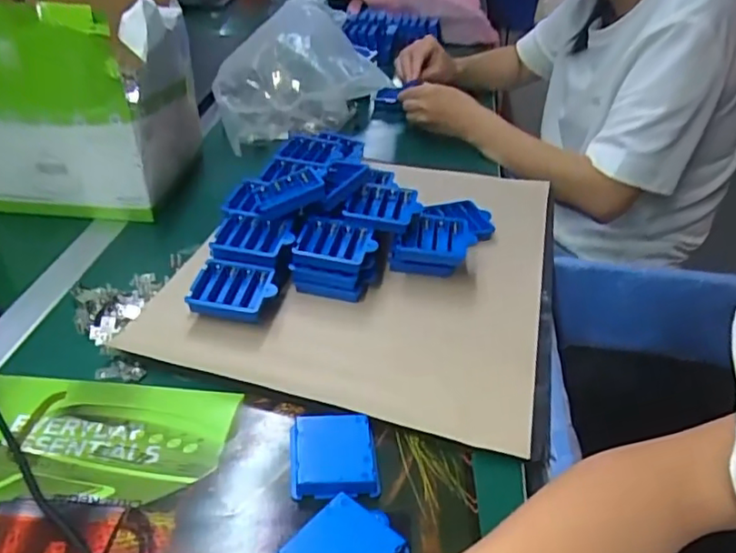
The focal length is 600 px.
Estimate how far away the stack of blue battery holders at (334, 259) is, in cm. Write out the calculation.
Edge pixels: (291, 250), (377, 267)
True size ≈ 8.9 cm
Apparent size = √((377 - 291)² + (267 - 250)²) = 88 px
Depth = focal length × true size / apparent size = 600 × 8.9 / 88 = 60.7 cm
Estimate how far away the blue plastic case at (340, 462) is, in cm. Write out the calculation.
Edge pixels: (290, 457), (376, 457)
True size ≈ 6.5 cm
Apparent size = 376 - 290 = 86 px
Depth = focal length × true size / apparent size = 600 × 6.5 / 86 = 45.3 cm
